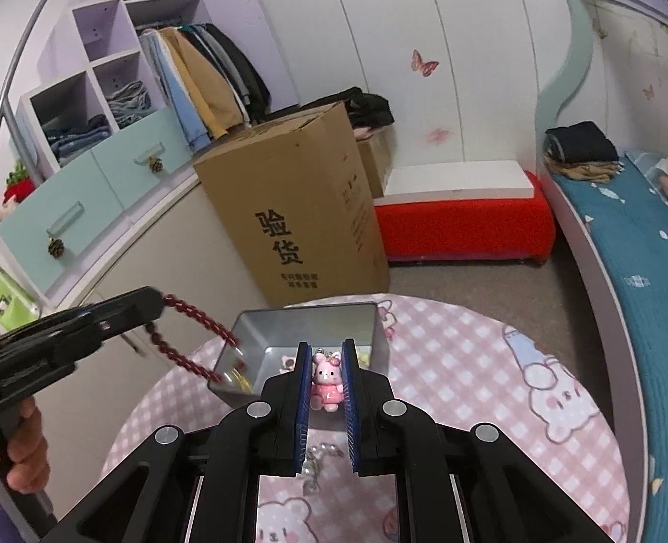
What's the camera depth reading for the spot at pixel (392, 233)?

~125.8 centimetres

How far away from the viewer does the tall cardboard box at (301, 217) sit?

~88.8 centimetres

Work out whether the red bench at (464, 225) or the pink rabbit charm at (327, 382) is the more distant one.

the red bench

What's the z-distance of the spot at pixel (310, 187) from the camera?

~80.0 centimetres

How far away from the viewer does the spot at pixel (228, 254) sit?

~106.2 centimetres

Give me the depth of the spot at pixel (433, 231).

~119.2 centimetres

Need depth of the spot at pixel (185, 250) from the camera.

~87.9 centimetres

